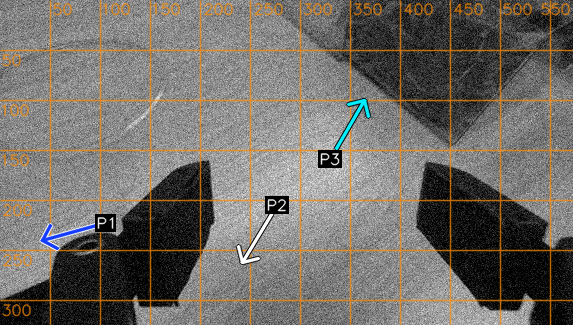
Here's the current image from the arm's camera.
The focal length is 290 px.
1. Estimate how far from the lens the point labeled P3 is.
The distance from the camera to the point labeled P3 is 262 millimetres.
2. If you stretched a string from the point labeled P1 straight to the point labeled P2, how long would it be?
Measured point to point, the point labeled P1 and the point labeled P2 are 121 millimetres apart.
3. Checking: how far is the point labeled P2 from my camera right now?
In camera coordinates, the point labeled P2 has a depth of 173 millimetres.
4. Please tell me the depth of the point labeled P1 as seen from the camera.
The point labeled P1 appears at a camera distance of 174 millimetres.
